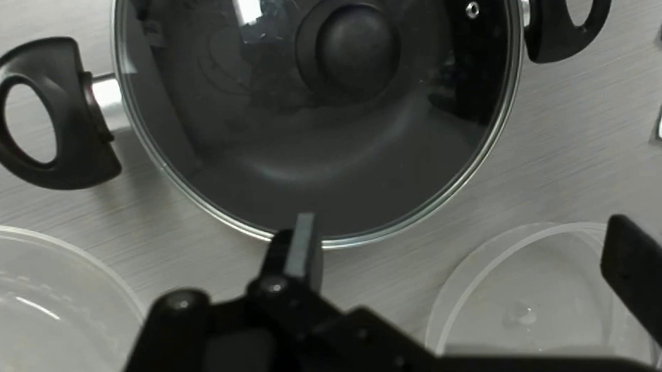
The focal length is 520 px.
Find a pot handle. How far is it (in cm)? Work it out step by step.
Position in the image: (91, 146)
Endpoints: (16, 47), (66, 189)
Apparent size = sqrt((66 - 16)**2 + (189 - 47)**2) = 151 px
True size ~ 7.7 cm
Distance from the camera = focal length * true size / apparent size = 520 * 7.7 / 151 = 26.5 cm
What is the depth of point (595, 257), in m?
0.502
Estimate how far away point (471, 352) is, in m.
0.502
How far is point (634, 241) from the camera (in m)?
0.145
